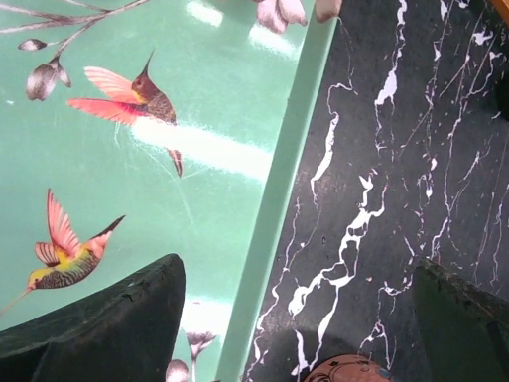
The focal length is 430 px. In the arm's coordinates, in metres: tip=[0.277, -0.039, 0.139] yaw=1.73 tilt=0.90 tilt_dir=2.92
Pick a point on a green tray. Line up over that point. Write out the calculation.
Green tray: pixel (6, 149)
Going straight down, the gripper lands at: (213, 230)
Error right in the picture ≈ -0.104 m
Error up in the picture ≈ 0.045 m
Picture right, in the arm's axes = (cos(yaw), sin(yaw)) = (cos(1.73), sin(1.73)) = (-0.159, 0.987)
Picture up, in the arm's axes = (-sin(yaw), cos(yaw)) = (-0.987, -0.159)
Move = error right × picture right + error up × picture up = -0.104 × (-0.159, 0.987) + 0.045 × (-0.987, -0.159) = (-0.028, -0.110) m
Target = tip + move = (0.277, -0.039) + (-0.028, -0.110) = (0.249, -0.149) m
Distance to move = √((-0.028)² + (-0.110)²) = 0.114 m
Lined up before the move (within 0.02 m)? 0.114 ≥ 0.02, so no
